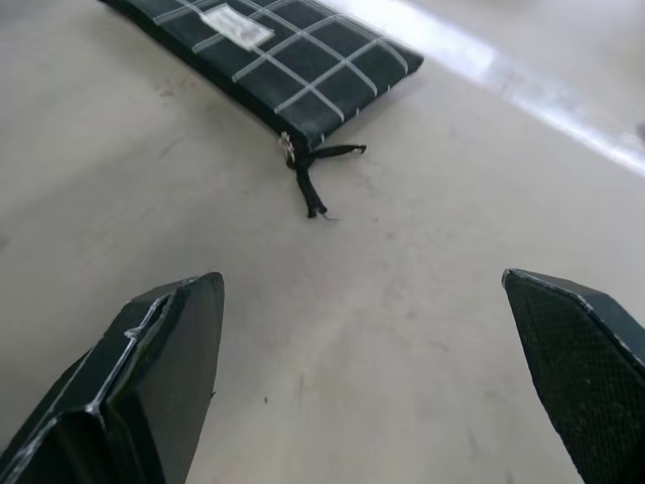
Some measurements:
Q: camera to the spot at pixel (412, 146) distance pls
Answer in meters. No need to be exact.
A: The depth is 0.22 meters.
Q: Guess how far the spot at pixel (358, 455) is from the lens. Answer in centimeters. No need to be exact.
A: Close to 13 centimeters.
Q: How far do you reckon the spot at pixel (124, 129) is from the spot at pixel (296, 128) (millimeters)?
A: 89 millimeters
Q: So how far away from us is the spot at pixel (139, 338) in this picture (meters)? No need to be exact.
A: Its depth is about 0.06 meters.
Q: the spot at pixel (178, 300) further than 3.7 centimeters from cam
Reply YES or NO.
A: YES.
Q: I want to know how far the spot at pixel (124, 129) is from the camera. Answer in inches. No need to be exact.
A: The depth is 8 inches.
